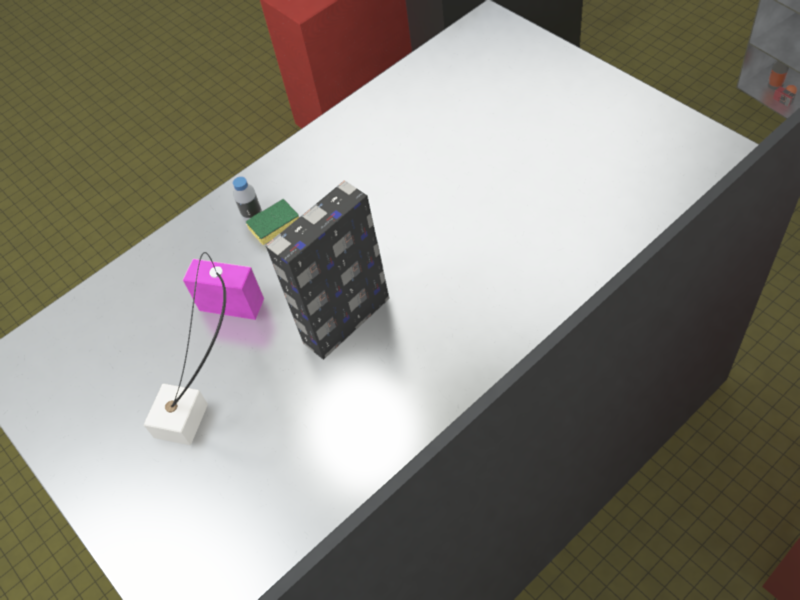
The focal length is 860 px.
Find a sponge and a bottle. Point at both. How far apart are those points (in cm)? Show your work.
Sponge: pixel (272, 221), depth ~ 183.1 cm
Bottle: pixel (245, 198), depth ~ 181.0 cm
Gap in the image plane ~ 7.1 cm
Depth gap = 183.1 - 181.0 = 2.1 cm
Distance = sqrt(gap in the image plane**2 + depth gap**2) = sqrt(7.1**2 + 2.1**2) = 7.4 cm
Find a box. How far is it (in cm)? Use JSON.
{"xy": [331, 268], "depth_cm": 149.6}
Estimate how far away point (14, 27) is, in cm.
391.8
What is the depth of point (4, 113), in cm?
357.1
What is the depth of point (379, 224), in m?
1.825
